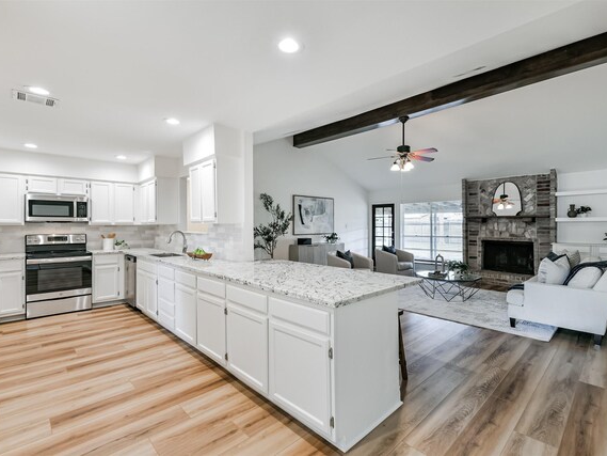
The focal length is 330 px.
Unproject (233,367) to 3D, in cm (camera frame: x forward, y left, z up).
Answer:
(275, 59, -118)

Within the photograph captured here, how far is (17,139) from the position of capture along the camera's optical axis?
4242mm

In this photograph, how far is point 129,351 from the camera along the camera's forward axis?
349 centimetres

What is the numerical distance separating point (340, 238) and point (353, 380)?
721cm

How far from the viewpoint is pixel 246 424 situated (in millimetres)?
2232

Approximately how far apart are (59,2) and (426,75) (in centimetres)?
258

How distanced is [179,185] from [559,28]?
5.11m

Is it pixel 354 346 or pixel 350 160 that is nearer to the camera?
pixel 354 346

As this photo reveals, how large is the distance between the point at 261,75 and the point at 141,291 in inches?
141

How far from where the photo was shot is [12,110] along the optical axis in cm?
328

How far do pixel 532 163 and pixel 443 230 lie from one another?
2.70 m

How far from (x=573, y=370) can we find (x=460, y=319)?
1.51m

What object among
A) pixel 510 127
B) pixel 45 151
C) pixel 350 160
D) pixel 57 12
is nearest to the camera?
pixel 57 12

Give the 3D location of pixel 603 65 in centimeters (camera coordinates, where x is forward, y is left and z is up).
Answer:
(395, -372, 201)

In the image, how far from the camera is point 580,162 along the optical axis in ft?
20.8

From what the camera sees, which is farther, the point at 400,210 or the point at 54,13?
the point at 400,210

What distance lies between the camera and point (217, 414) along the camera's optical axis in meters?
2.35

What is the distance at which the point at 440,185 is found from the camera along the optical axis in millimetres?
8617

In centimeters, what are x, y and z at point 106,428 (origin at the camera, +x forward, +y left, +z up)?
(222, 133, -135)

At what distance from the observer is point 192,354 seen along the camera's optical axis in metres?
3.41

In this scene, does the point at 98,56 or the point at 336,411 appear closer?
the point at 336,411

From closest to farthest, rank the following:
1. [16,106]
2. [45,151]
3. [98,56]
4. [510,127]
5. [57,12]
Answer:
[57,12] < [98,56] < [16,106] < [45,151] < [510,127]

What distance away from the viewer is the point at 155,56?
90.4 inches
